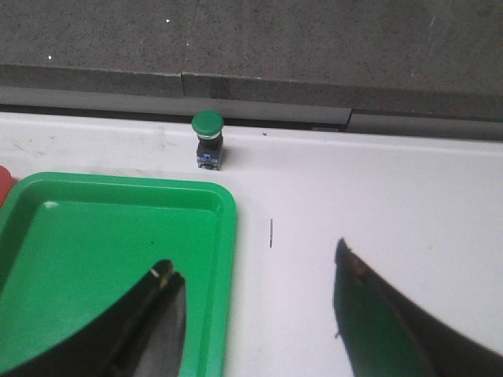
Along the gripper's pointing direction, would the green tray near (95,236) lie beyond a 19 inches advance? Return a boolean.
false
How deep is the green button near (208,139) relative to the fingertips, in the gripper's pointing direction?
about 0.354 meters
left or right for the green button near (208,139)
left
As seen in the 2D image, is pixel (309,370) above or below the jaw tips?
below
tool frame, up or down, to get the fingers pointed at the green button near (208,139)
down
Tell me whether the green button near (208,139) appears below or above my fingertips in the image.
above
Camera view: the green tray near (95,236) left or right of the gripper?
left
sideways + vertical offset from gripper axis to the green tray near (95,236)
0.182 meters left, 0.148 meters down
